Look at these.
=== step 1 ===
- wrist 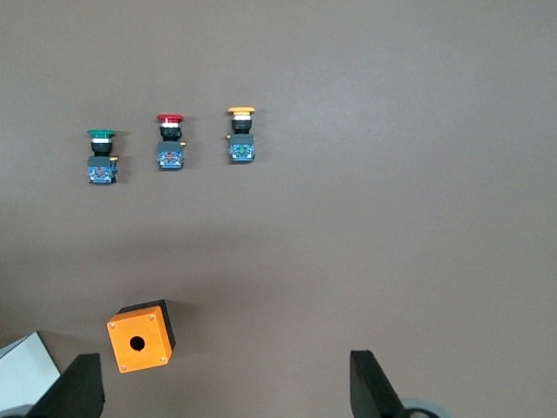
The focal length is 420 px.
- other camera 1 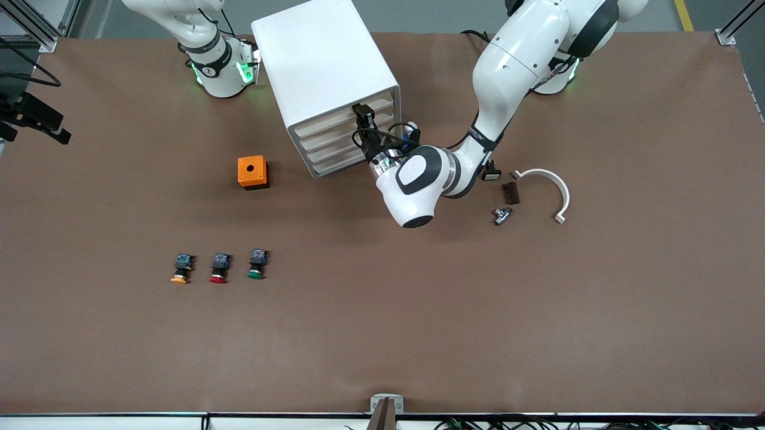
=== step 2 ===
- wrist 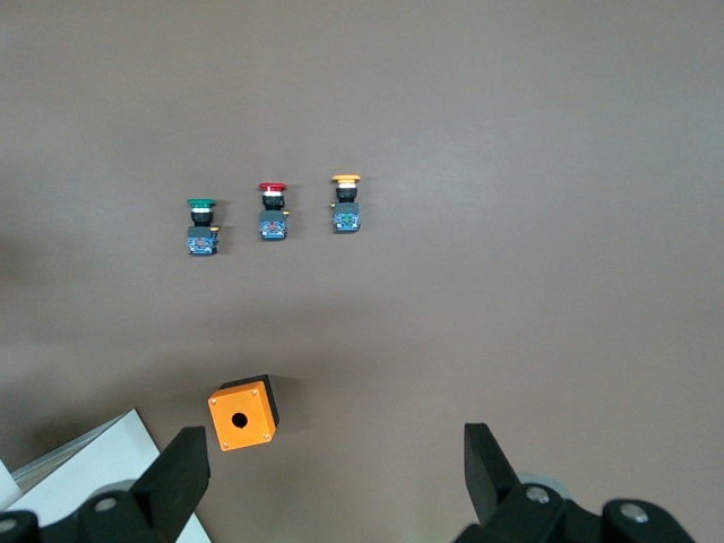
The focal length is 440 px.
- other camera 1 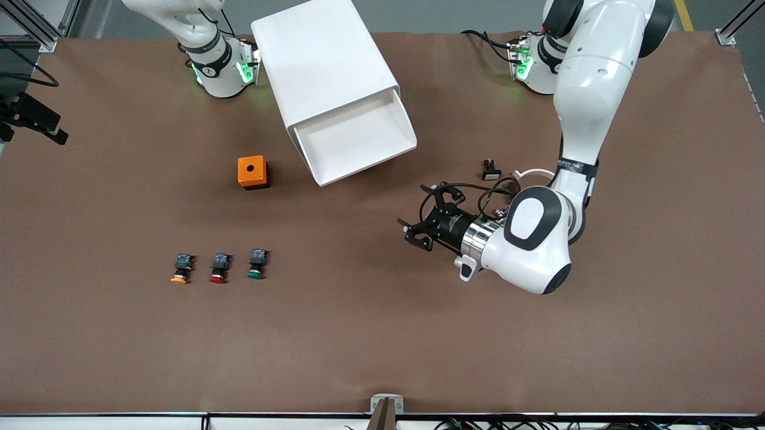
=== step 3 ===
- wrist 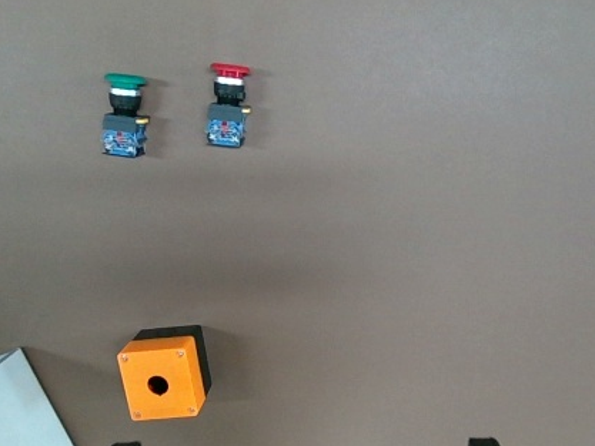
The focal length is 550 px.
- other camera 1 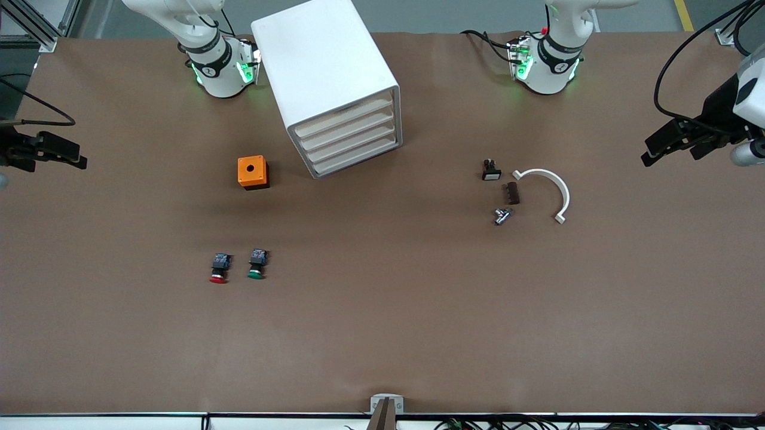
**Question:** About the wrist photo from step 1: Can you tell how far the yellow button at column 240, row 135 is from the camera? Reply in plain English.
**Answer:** 60.1 cm, roughly.

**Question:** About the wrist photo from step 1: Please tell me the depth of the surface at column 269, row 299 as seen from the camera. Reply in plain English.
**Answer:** Estimated at 65.9 cm.

